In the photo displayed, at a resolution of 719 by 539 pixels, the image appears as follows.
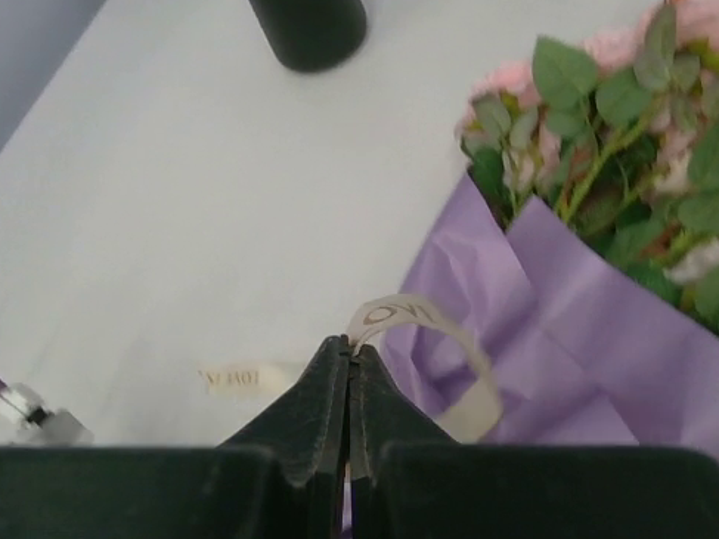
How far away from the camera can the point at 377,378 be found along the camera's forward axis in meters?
0.114

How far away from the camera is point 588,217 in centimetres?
36.1

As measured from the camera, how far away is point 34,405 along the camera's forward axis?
30.7cm

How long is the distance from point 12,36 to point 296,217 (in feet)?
1.678

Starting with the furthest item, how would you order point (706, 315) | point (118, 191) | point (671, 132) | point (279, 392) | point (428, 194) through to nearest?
point (118, 191)
point (428, 194)
point (279, 392)
point (671, 132)
point (706, 315)

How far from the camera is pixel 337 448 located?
8.1 centimetres

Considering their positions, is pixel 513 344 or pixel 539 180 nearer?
pixel 513 344

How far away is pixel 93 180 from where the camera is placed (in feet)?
1.986

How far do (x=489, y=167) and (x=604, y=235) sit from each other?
88 mm

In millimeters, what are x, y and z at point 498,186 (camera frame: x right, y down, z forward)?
(95, -56, 397)

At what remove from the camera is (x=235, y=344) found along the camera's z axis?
1.489 feet

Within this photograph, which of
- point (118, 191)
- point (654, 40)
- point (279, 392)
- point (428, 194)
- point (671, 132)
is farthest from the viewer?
point (118, 191)

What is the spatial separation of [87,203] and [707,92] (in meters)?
0.548

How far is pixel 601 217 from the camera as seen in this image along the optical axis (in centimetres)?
36.2

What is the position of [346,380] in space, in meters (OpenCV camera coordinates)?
(-0.003, 0.022, 0.113)

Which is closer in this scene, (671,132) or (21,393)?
(21,393)

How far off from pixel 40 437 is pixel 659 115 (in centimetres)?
39.7

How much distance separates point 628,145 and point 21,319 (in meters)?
0.537

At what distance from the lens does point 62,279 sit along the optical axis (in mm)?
551

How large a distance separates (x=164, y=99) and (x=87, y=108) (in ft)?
0.363

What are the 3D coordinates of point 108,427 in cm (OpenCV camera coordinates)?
(-20.1, 12.6, 45.6)

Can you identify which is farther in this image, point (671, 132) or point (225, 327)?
point (225, 327)

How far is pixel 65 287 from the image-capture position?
0.545 m
